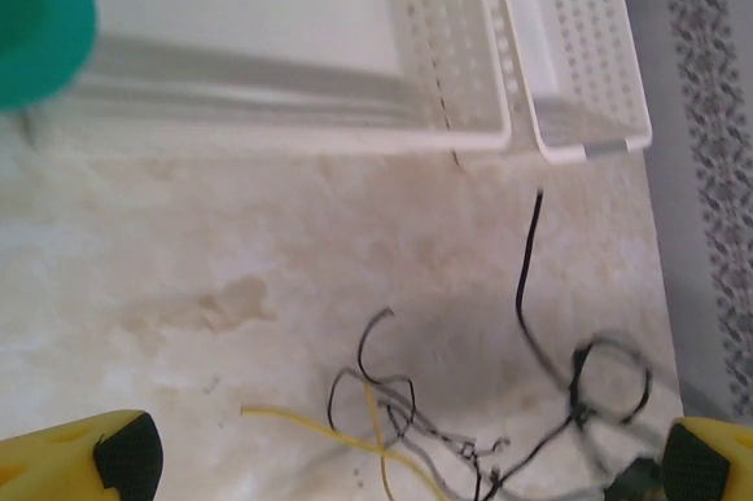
The sideways and vertical offset from the gripper's axis to the teal basket at (47, 4) is 10.2 cm left and 7.3 cm up.
The lateral move that lines the hand up with the white basket at (353, 45) is 4.0 cm left.
In the camera picture, the vertical way to aim at the white basket at (353, 45) is up.
The remaining forward travel before the fingers are even with the white basket at (353, 45) is 30.9 cm.
